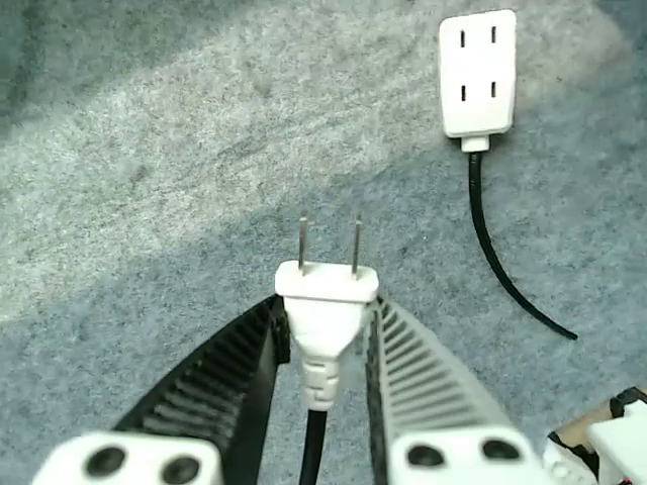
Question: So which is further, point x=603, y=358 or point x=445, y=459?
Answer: point x=603, y=358

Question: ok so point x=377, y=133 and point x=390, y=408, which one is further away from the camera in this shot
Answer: point x=377, y=133

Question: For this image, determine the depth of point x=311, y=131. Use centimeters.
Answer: 21.5

